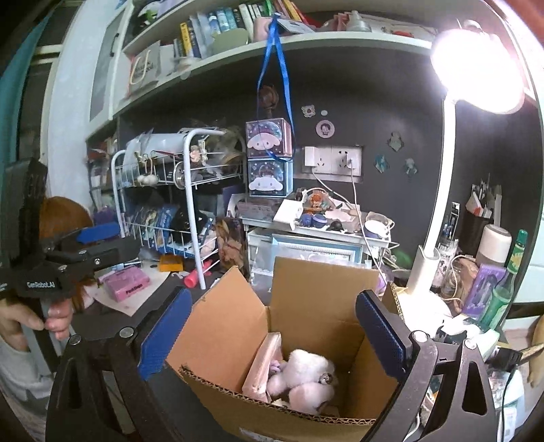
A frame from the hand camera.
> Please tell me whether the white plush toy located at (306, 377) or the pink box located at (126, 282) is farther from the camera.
the pink box
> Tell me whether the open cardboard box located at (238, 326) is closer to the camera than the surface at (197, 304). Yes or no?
no
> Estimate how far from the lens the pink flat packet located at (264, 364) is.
around 0.207 metres
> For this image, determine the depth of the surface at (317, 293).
around 0.242 metres
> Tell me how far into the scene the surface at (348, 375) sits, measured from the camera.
around 0.244 metres
